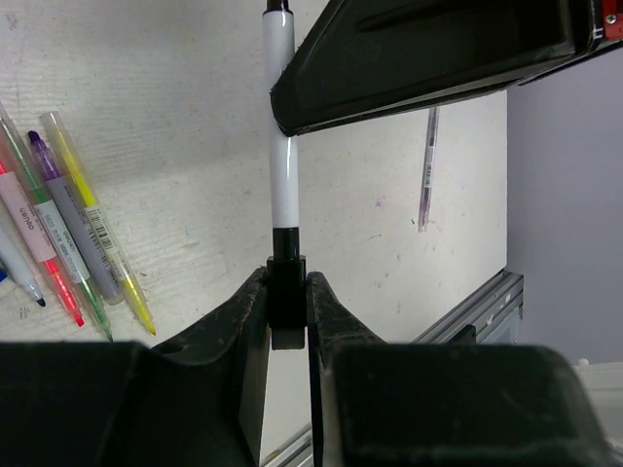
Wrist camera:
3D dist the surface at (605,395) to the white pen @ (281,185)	14.4 in
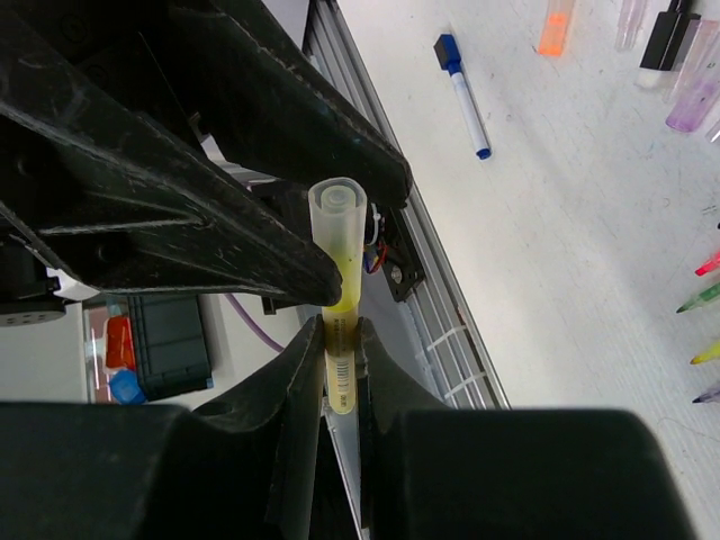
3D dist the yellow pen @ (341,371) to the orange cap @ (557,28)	9.2 in
